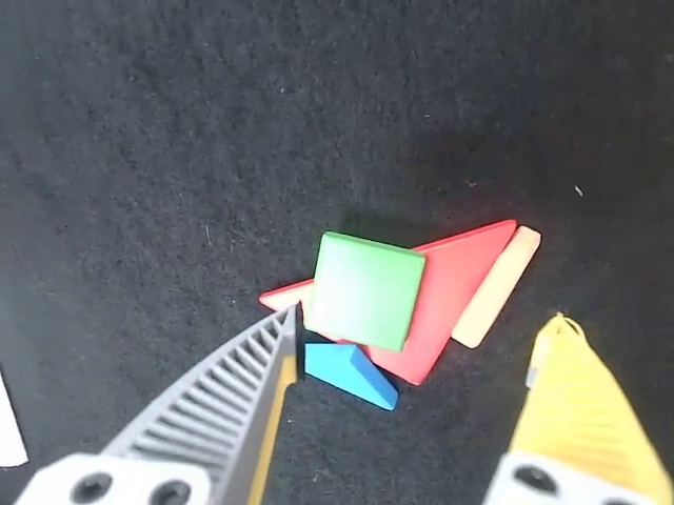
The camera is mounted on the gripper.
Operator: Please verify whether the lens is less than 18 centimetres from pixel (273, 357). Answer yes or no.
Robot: yes
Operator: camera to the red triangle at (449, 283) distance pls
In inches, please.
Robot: about 6.4 inches
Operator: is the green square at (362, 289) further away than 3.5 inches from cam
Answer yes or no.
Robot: yes
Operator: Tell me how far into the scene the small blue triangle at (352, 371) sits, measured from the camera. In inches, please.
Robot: about 6.7 inches
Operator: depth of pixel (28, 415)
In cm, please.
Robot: about 22.1 centimetres
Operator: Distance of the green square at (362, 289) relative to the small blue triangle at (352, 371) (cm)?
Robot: about 3.2 centimetres
